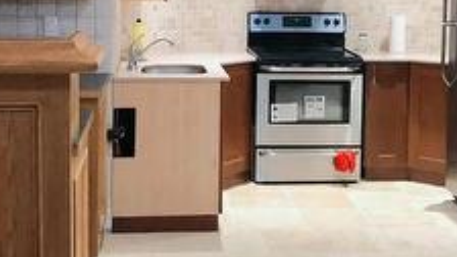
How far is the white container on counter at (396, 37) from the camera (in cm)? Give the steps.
Edges: (397, 13), (397, 55)
Actual size ≈ 30.8 cm
Size in the image = 55 − 13 = 42 px
Focal length ≈ 760 px
Depth = focal length × actual size ÷ size in the image = 760 × 30.8 ÷ 42 = 557.3 cm
